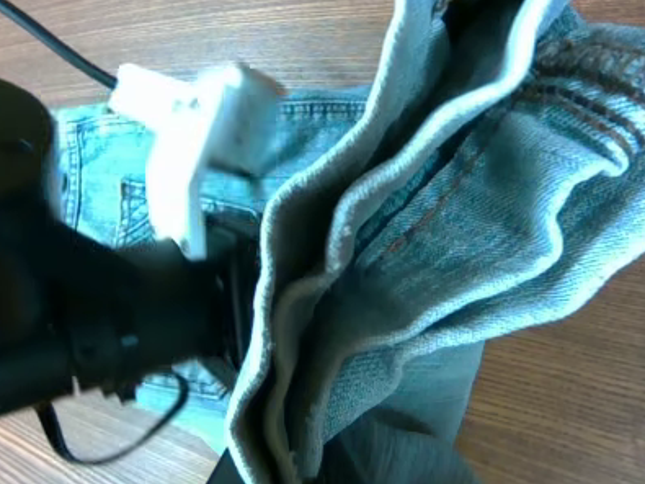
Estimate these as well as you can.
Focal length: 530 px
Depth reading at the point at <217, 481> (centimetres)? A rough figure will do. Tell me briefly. 7 centimetres from the camera.
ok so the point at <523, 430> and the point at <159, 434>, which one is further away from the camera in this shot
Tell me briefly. My answer is the point at <159, 434>.
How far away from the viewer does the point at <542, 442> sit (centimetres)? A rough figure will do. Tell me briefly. Somewhere near 26 centimetres.
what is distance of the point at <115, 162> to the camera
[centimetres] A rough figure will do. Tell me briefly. I'd say 34 centimetres.
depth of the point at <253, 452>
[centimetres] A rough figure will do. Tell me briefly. Looks like 7 centimetres.
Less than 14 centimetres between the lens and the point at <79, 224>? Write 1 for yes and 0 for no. 0
